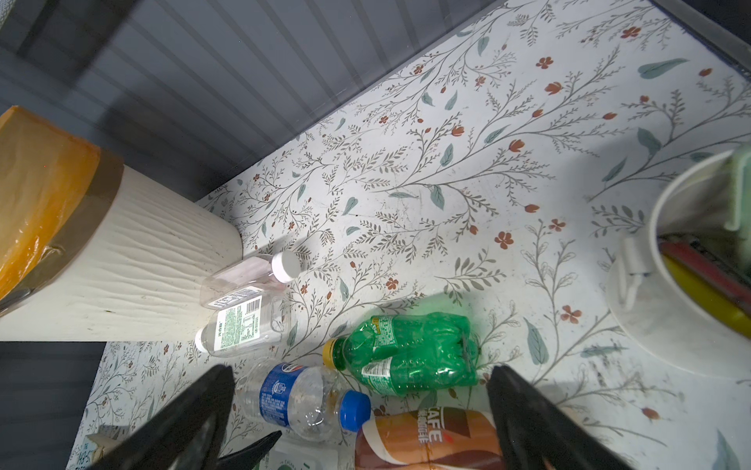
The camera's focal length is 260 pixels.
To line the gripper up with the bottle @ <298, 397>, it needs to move 2.6 inches left.
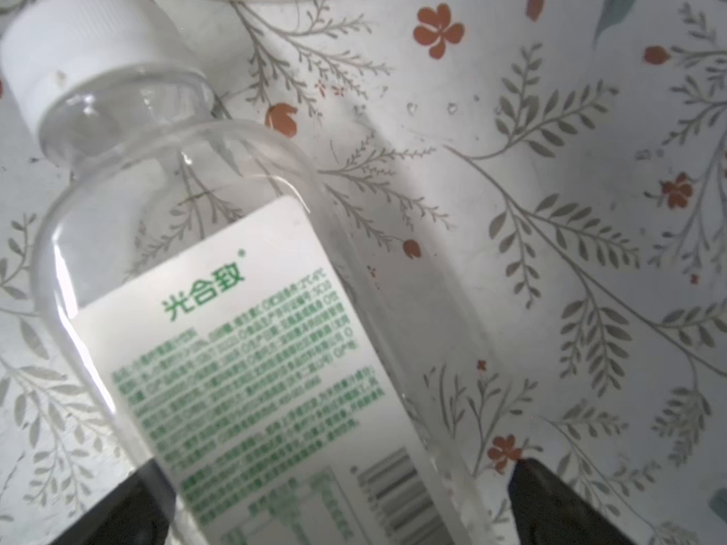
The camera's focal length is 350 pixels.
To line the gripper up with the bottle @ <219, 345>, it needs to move 1.1 inches left.
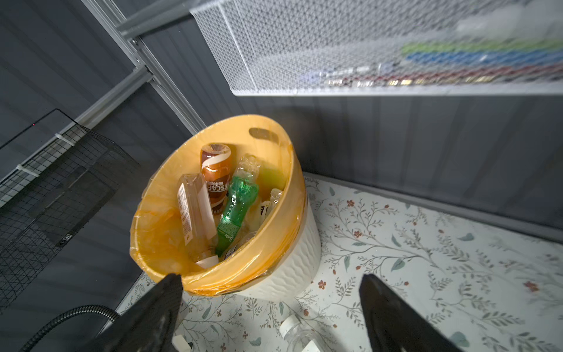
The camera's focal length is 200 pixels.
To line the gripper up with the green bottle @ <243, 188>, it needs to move 2.2 inches left.
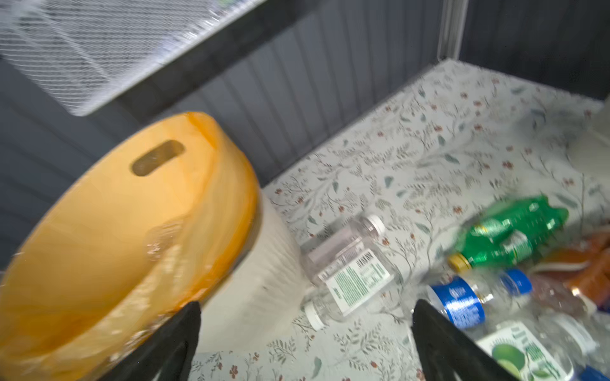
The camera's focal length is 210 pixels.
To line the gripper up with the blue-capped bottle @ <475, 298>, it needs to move 8.3 inches right.
